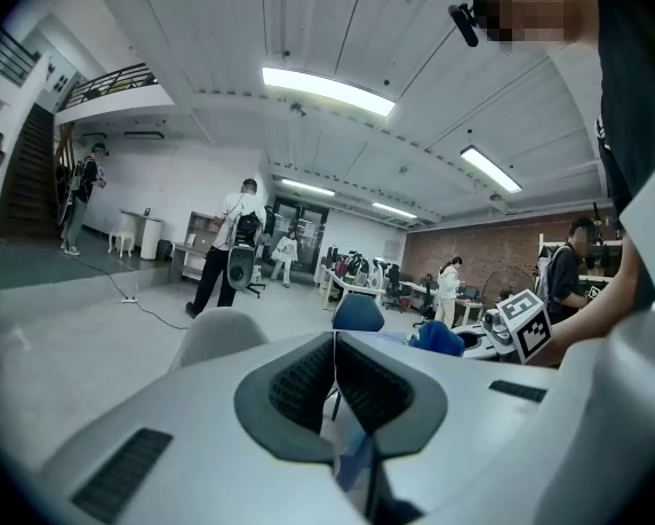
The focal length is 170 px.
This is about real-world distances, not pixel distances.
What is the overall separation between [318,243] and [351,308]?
3.993 metres

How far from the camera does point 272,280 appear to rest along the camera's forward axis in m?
5.019

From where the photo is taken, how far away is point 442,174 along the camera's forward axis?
2336 mm

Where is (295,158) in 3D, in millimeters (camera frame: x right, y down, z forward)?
(-719, -2266, 3370)

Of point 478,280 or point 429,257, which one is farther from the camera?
point 429,257

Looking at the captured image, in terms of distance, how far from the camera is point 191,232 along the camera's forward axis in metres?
2.891

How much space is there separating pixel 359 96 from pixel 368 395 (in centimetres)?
193.9

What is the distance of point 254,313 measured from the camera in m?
2.621

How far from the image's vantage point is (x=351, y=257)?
2.802m

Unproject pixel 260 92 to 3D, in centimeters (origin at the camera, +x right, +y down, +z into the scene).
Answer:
(-92.5, -222.4, 159.2)

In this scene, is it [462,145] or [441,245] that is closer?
[462,145]

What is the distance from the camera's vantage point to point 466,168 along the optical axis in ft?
7.287

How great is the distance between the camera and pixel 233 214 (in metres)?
1.847

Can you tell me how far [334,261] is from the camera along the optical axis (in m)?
4.021

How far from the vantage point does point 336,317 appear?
140.4cm

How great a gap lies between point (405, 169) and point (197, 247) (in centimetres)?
433.2

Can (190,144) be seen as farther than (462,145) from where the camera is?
Yes

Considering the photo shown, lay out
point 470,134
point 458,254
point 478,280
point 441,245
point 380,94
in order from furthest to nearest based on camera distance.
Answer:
1. point 441,245
2. point 458,254
3. point 478,280
4. point 470,134
5. point 380,94

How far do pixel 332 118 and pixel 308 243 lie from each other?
12.025ft

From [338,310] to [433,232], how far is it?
493.7cm

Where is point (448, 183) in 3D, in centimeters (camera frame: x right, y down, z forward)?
(247.7, -157.9, 286.0)

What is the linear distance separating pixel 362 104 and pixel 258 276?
414.1 centimetres

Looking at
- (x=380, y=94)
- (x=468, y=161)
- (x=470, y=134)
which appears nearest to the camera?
(x=380, y=94)
